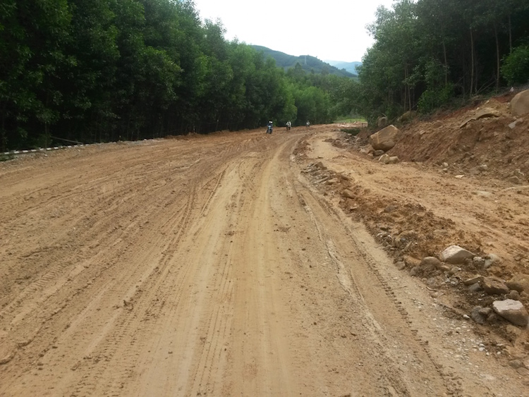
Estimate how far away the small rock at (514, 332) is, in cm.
336.3
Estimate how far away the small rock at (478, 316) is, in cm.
366.6
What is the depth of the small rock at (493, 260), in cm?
438.3
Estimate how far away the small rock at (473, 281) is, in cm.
409.0
